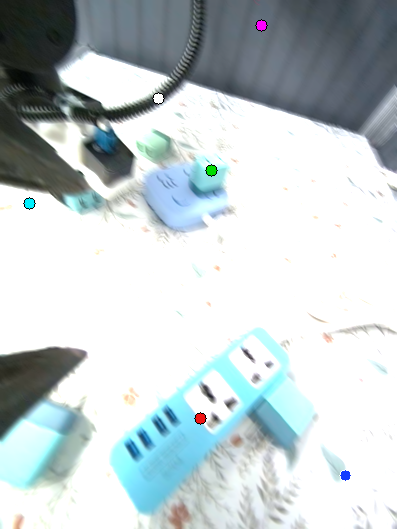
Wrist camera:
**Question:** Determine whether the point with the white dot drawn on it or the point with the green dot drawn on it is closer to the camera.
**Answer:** the point with the white dot drawn on it

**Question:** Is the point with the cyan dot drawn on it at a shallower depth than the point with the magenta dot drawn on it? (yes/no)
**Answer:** yes

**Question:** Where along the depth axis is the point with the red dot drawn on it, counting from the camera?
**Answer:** 174 millimeters

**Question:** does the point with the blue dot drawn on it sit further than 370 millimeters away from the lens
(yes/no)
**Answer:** no

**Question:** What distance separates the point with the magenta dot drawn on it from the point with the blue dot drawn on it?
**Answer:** 790 millimeters

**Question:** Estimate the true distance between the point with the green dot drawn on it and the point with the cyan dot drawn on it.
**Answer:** 222 millimeters

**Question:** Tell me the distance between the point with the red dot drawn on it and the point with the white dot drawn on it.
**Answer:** 263 millimeters

